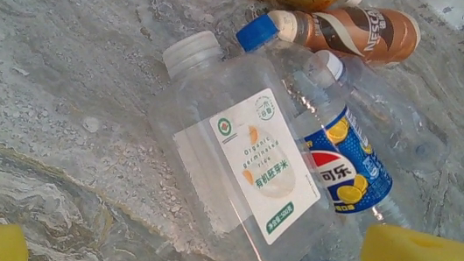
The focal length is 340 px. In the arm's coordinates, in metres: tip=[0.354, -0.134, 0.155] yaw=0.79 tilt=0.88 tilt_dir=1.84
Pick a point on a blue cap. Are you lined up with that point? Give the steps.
Blue cap: at (260, 31)
Spot straight below the gripper: (74, 229)
Offset right in the picture ≈ 0.115 m
Offset up in the picture ≈ 0.143 m
Picture right, in the arm's axes = (cos(yaw), sin(yaw)) = (cos(0.79), sin(0.79)) = (0.704, 0.710)
Picture up, in the arm's axes = (-sin(yaw), cos(yaw)) = (-0.710, 0.704)
Move = offset right · picture right + offset up · picture up = 0.115 · (0.704, 0.710) + 0.143 · (-0.710, 0.704) = (-0.021, 0.182) m
New position = tip + move = (0.354, -0.134) + (-0.021, 0.182) = (0.333, 0.048) m
Length of the move = √((-0.021)² + 0.182²) = 0.183 m
Lined up (within 0.02 m)? 0.183 ≥ 0.02, so no
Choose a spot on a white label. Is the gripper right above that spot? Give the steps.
White label: at (263, 154)
Spot straight below the gripper: (74, 229)
Offset right in the picture ≈ 0.106 m
Offset up in the picture ≈ 0.047 m
Picture right, in the arm's axes = (cos(yaw), sin(yaw)) = (cos(0.79), sin(0.79)) = (0.704, 0.710)
Picture up, in the arm's axes = (-sin(yaw), cos(yaw)) = (-0.710, 0.704)
Move = offset right · picture right + offset up · picture up = 0.106 · (0.704, 0.710) + 0.047 · (-0.710, 0.704) = (0.041, 0.108) m
New position = tip + move = (0.354, -0.134) + (0.041, 0.108) = (0.395, -0.026) m
Length of the move = √(0.041² + 0.108²) = 0.116 m
Lined up (within 0.02 m)? 0.116 ≥ 0.02, so no
